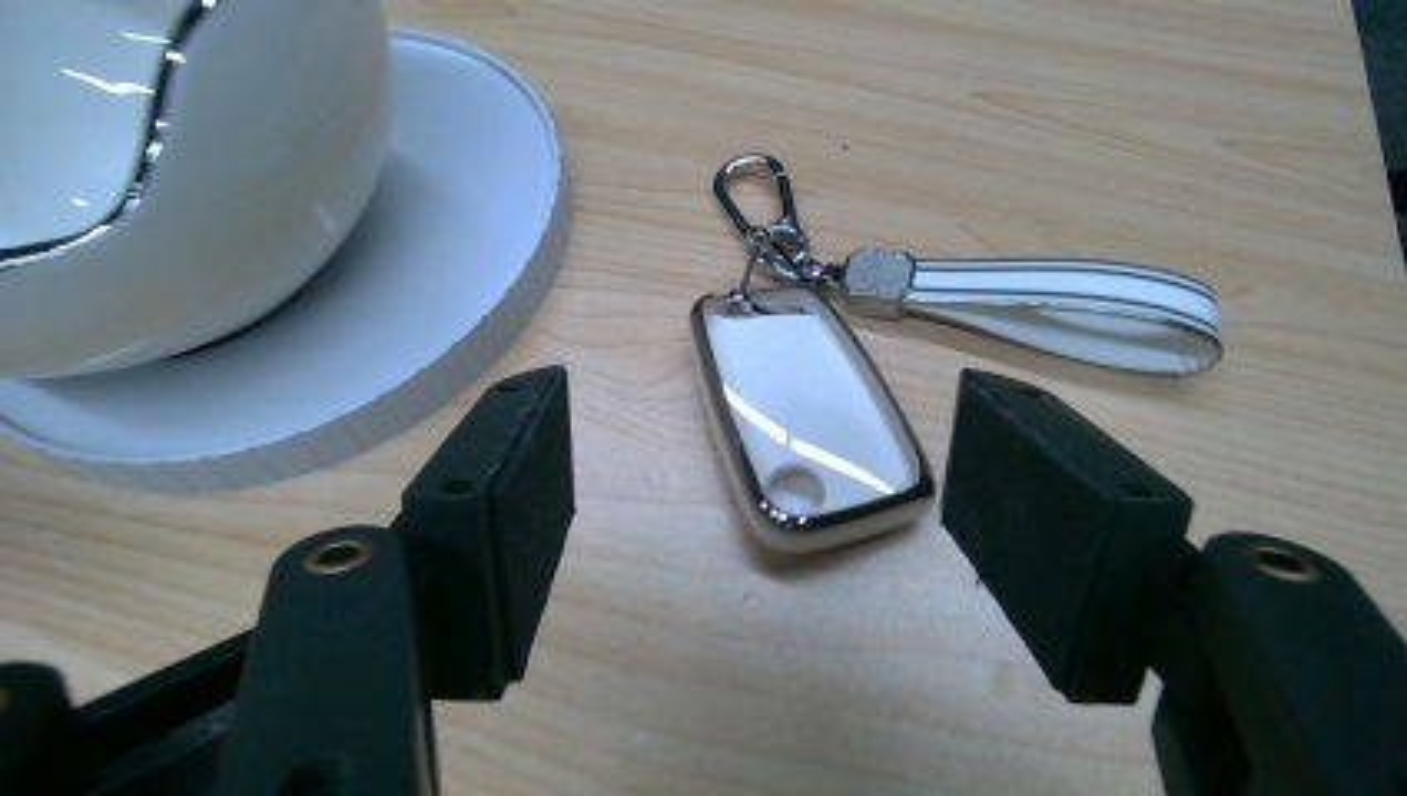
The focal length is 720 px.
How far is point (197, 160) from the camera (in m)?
0.121
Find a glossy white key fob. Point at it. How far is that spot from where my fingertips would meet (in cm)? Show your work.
Where the fingertips would meet: pixel (759, 439), depth ≈ 11.2 cm
Glossy white key fob: pixel (824, 456), depth ≈ 15.4 cm
Forward = object depth - fingertip depth = 15.4 - 11.2 = 4.2 cm
Right of the fingertips ≈ 1.7 cm
Down from the fingertips ≈ 0.6 cm
Total distance = √(forward² + right² + down²) = √(4.2² + 1.7² + 0.6²) = 4.6 cm
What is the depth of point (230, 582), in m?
0.159
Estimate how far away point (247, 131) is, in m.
0.127
